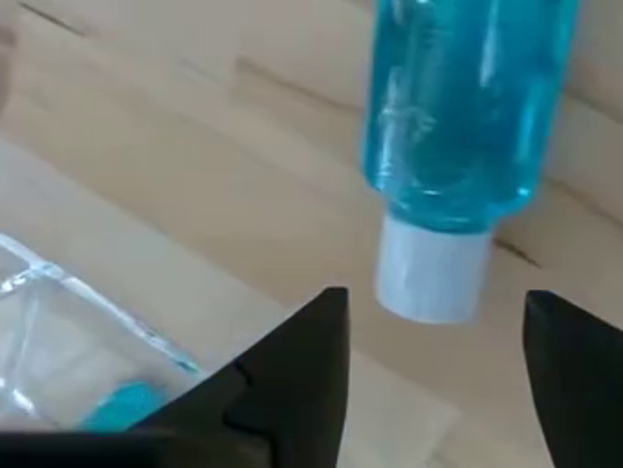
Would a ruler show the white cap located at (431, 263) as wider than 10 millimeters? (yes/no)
Yes

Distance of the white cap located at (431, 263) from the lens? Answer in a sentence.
The white cap located at (431, 263) lies at roughly 11.9 centimeters from the camera.

